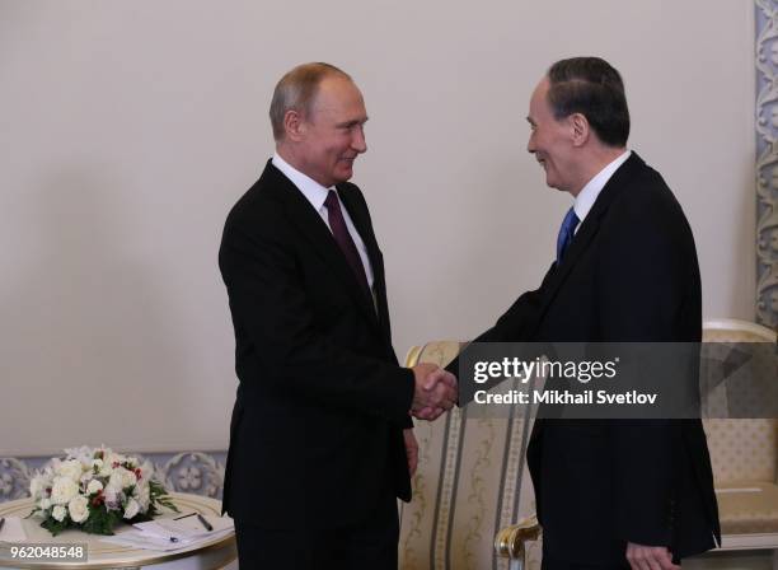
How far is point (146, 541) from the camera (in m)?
3.023
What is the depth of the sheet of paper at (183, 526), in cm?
314.8
